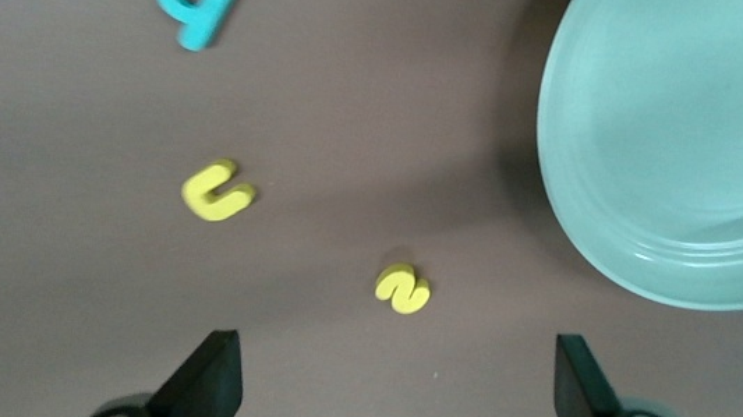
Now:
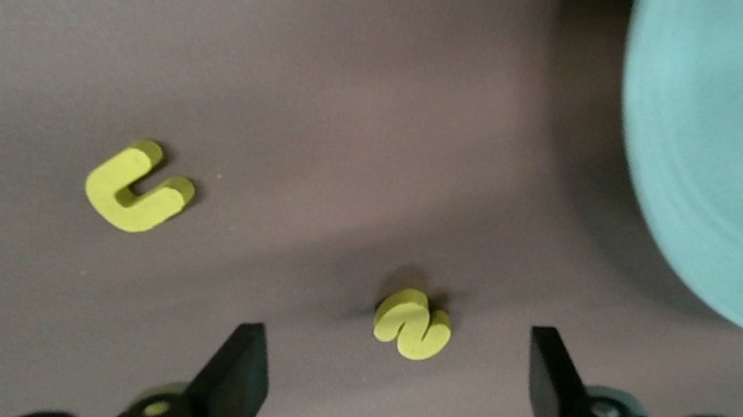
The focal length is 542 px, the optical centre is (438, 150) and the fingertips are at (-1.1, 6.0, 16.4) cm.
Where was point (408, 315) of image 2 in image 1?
[399, 280]
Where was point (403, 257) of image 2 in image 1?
[396, 239]
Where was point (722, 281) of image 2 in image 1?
[615, 257]
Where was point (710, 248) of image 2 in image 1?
[607, 235]
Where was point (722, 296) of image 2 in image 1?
[613, 267]
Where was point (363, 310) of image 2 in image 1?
[367, 277]
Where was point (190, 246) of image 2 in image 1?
[250, 231]
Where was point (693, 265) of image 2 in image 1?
[593, 246]
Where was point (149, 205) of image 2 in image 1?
[225, 203]
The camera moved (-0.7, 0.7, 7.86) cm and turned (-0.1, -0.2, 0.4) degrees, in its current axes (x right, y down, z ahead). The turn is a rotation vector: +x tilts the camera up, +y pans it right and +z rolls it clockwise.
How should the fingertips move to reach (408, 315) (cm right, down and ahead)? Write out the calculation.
Match in image 1: (399, 280)
Lens distortion: small
Without the rotation = (399, 280) rotated by (0.1, 0.2, -0.4) degrees = (402, 279)
Shift in y = 279 - 315 = -36 px
Pixels from centre = 279 - 150 = 129 px
Depth = (focal length * move down - pixels from centre * move ahead) / shift = (542 * 0.7 - 129 * 7.86) / (-36) = (379.4 - 1013.94) / (-36) = -634.54 / (-36) = 17.6 cm
Right of the camera = (x - centre x) * depth / focal length = (408 - 438) * 17.6 / 542 = -1.0 cm
Down from the camera = (y - centre y) * depth / focal length = (315 - 150) * 17.6 / 542 = 5.4 cm
Offset = (right, down, depth) - fingertips = (-1.0, 5.4, 17.6) - (-1.1, 6.0, 16.4) = (0.1, -0.6, 1.2) cm
If I closed now, would that point be between the fingertips? maybe
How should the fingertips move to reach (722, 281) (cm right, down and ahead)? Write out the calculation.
Match in image 1: (615, 257)
Lens distortion: small
Without the rotation = (615, 257) rotated by (0.1, 0.2, -0.4) degrees = (618, 255)
Shift in x = 618 - 722 = -104 px
Pixels from centre = 618 - 438 = 180 px
Depth = (focal length * move right - pixels from centre * move ahead) / shift = (542 * (-0.7) - 180 * 7.86) / (-104) = (-379.4 - 1414.8) / (-104) = -1794.2 / (-104) = 17.3 cm
Right of the camera = (x - centre x) * depth / focal length = (722 - 438) * 17.3 / 542 = 9.1 cm
Down from the camera = (y - centre y) * depth / focal length = (281 - 150) * 17.3 / 542 = 4.2 cm
Offset = (right, down, depth) - fingertips = (9.1, 4.2, 17.3) - (-1.1, 6.0, 16.4) = (10.2, -1.8, 0.9) cm
If I closed now, would that point be between the fingertips? no
